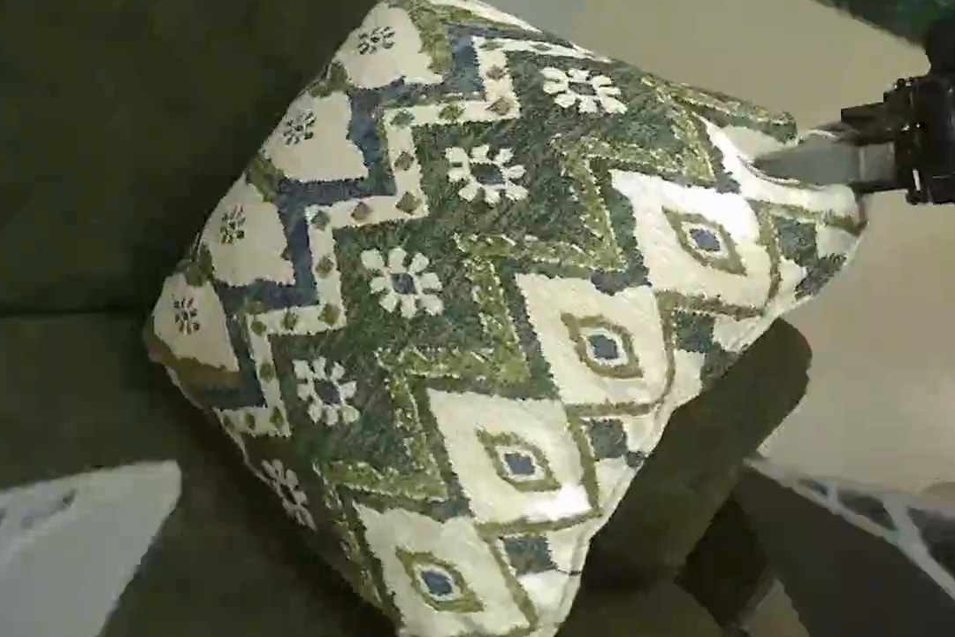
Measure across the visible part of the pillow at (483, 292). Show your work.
Real size ≈ 37.5 cm
Edge pixels: (301, 528), (651, 76)
Apparent size = √((651 - 301)² + (528 - 76)²) = 572 px
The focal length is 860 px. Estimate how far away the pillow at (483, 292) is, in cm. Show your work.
Depth = focal length · real size / apparent size = 860 · 37.5 / 572 = 56.4 cm
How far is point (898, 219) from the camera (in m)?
1.52
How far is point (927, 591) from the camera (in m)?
0.07
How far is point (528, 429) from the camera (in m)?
0.51
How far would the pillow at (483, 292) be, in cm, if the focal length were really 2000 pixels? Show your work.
Depth = focal length · real size / apparent size = 2000 · 37.5 / 572 = 131.1 cm
